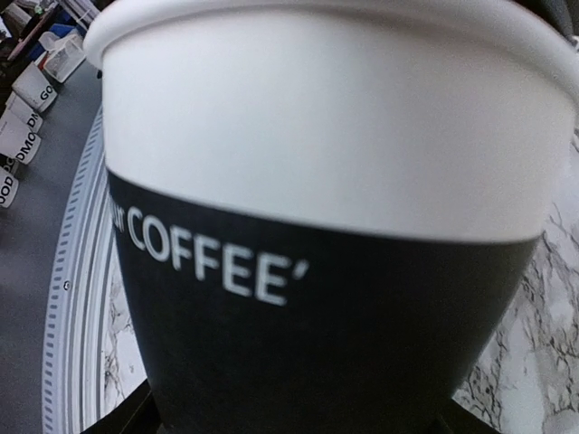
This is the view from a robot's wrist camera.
Q: Estimate the camera's range to the surface at (377,263). Use centimeters.
A: 4.3
Q: Estimate the camera's range to the surface at (541,313). Use centimeters.
A: 12.3
Q: Estimate the camera's range to the surface at (517,353). Use centimeters.
A: 12.1
